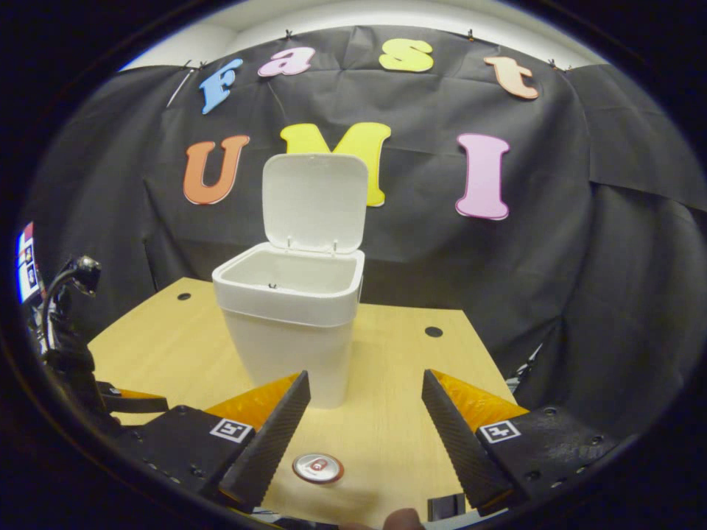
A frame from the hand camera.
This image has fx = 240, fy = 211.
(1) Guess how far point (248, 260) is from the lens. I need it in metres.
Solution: 0.375
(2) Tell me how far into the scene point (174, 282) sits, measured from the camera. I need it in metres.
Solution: 0.845
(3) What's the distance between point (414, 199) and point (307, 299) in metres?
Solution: 0.507
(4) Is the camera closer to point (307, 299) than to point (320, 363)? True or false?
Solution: true
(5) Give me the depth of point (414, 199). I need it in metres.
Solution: 0.637
